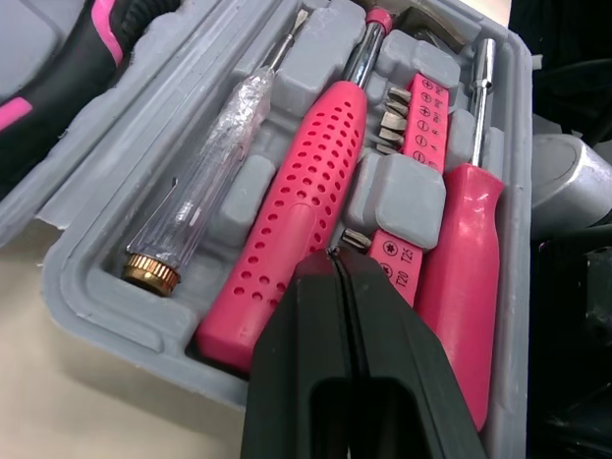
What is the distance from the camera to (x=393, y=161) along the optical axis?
123mm

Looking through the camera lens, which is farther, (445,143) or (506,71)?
(506,71)

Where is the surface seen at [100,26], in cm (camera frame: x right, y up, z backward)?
(-6.0, 6.0, -11.1)

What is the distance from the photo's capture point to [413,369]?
2.32 inches

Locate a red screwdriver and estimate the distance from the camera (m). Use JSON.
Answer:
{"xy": [465, 286], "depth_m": 0.108}

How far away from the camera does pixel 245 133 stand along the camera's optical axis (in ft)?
0.39

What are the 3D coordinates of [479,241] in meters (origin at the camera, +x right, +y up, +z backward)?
(0.052, -0.004, -0.117)

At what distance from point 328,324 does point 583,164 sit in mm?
181

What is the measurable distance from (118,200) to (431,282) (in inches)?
3.39

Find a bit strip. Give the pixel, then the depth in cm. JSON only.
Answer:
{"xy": [415, 131], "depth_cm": 13.7}

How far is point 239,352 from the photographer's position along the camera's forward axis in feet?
0.28

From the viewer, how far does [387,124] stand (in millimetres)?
140

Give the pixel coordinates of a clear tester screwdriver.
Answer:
(200, 189)

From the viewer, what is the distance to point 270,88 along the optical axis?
129 mm

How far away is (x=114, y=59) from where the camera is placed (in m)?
0.11

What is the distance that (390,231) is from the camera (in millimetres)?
112

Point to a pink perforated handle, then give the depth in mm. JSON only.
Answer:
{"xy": [304, 209], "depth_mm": 107}

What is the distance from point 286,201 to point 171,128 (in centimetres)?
3.8

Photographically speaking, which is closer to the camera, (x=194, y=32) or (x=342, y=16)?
(x=194, y=32)

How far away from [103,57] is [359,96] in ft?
0.27
